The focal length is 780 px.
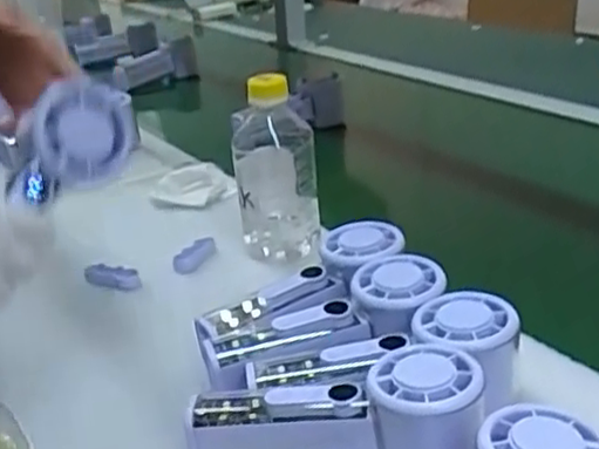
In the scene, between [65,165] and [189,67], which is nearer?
[65,165]

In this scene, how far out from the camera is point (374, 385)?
0.390 m

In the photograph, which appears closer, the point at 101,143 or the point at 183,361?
the point at 101,143

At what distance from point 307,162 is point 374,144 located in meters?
0.439

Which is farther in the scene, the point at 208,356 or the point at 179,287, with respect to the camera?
the point at 179,287

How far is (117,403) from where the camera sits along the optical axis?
61.5 cm

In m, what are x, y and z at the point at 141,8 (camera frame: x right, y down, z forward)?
(-0.445, -0.603, 2.238)

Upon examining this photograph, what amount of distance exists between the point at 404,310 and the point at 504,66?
1147 mm

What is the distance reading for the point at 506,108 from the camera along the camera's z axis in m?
1.027

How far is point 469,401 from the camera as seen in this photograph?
1.218ft

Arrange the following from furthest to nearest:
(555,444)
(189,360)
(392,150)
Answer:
(392,150) → (189,360) → (555,444)

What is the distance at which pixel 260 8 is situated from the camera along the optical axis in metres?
1.798

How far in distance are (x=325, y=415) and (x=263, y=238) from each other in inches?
10.53

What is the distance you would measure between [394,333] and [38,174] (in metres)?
0.220

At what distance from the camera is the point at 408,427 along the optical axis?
0.376m

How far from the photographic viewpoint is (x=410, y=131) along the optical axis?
41.27 inches

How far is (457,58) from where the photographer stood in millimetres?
1497

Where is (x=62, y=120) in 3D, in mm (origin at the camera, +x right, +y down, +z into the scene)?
(-132, -58, 438)

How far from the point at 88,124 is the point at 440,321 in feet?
0.738

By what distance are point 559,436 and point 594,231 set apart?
0.650 meters

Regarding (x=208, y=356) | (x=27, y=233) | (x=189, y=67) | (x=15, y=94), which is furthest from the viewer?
(x=189, y=67)

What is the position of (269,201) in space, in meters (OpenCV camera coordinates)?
(-0.025, -0.019, 0.646)

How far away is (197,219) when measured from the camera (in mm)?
770
